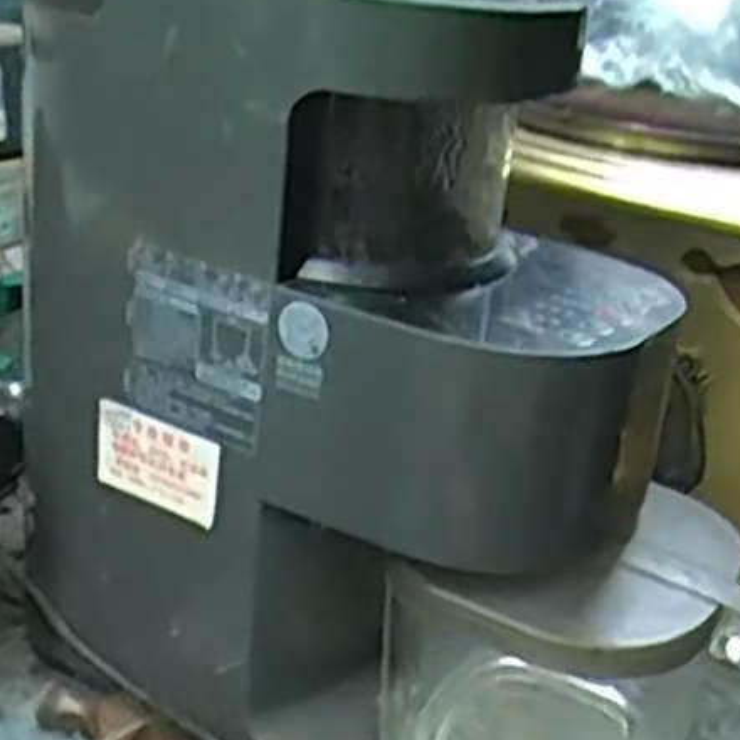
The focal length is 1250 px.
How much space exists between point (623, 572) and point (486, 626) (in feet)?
0.263

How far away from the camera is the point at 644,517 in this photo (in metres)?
0.606

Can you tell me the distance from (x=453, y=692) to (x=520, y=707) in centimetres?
3.8

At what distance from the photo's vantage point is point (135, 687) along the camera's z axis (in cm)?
63.4

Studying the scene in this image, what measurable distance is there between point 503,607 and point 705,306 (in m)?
0.312

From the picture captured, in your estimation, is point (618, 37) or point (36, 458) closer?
point (36, 458)

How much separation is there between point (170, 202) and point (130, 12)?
0.080 meters

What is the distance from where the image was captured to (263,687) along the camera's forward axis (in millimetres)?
607

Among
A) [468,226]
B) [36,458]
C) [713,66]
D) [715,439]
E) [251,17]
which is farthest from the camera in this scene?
[713,66]

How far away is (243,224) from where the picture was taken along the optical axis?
52.9 centimetres

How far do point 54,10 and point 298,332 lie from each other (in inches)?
7.01

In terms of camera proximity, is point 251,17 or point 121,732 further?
point 121,732

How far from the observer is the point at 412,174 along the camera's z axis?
0.549 metres

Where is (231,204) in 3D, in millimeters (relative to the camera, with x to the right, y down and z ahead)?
(-58, -69, 529)

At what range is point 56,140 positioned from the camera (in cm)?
57.9

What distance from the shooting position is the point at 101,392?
23.69 inches

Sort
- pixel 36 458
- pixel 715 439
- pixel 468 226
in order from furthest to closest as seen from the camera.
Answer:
pixel 715 439 → pixel 36 458 → pixel 468 226

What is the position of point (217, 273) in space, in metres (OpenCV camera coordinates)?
(-0.065, -0.041, 0.543)

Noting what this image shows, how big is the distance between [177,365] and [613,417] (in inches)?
7.72

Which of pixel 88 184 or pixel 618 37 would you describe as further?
pixel 618 37

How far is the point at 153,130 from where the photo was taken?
0.542 meters

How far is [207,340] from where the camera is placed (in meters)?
0.555

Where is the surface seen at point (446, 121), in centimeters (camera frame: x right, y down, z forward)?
(3.3, -10.7, 54.1)
